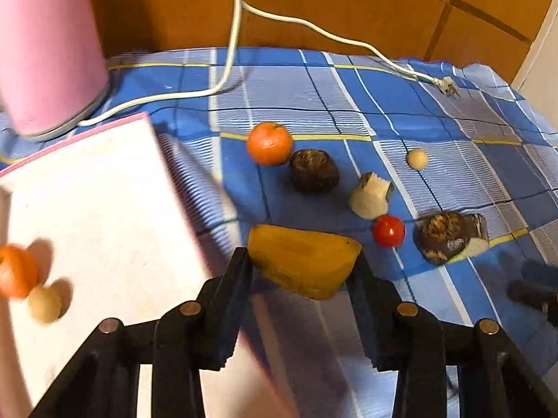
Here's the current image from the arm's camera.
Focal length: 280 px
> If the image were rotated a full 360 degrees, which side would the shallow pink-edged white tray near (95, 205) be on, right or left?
Left.
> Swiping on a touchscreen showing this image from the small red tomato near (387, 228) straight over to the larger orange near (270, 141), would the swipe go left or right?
Left.
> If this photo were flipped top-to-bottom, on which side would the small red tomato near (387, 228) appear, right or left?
Right.
